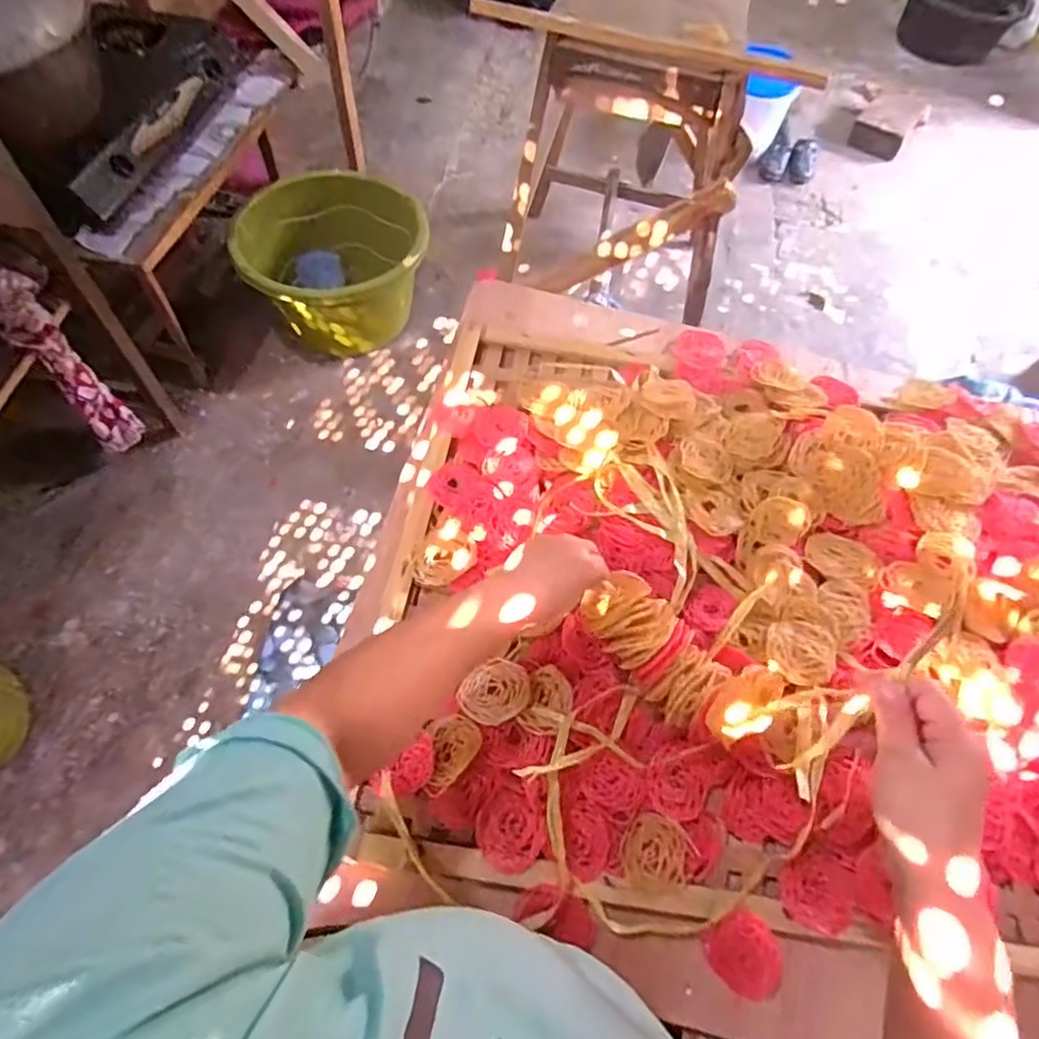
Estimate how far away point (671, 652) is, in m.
0.53
